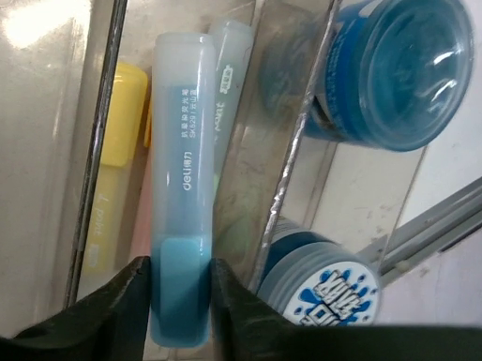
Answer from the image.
[request] If a level laser beam moves downward across the image from its top, which of the yellow highlighter at (112, 165) or the printed white lid does it cross first?
[reply] The yellow highlighter
[request] Which way, right or left, is the correct direction to pan the camera to centre the printed white lid?
[reply] Right
[request] Should someone push the printed white lid rightward, as the camera sees it, to bring it within the gripper's reach?
[reply] No
[request] If your eyes travel down the frame, which of the printed white lid or the blue highlighter at (180, 165) is the final one they meet?
[reply] The printed white lid
